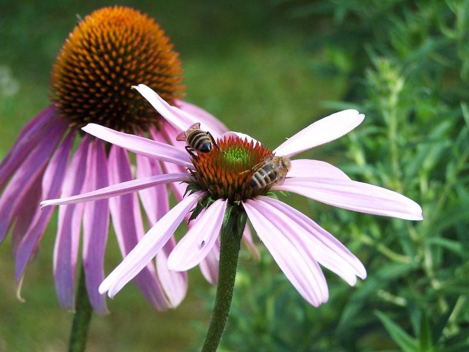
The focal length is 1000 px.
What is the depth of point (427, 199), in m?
0.353
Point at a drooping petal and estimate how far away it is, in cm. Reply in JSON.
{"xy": [95, 226], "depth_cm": 29.2}
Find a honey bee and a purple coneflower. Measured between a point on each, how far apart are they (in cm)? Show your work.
Honey bee: at (269, 172), depth ≈ 24.6 cm
Purple coneflower: at (249, 199), depth ≈ 24.8 cm
Difference across the image ≈ 0.8 cm
Depth difference = 24.8 - 24.6 = 0.2 cm
Total distance = √(difference across the image² + depth difference²) = √(0.8² + 0.2²) = 0.8 cm
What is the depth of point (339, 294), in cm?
36.3
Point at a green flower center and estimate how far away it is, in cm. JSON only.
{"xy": [230, 169], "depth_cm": 25.1}
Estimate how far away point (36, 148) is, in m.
0.325
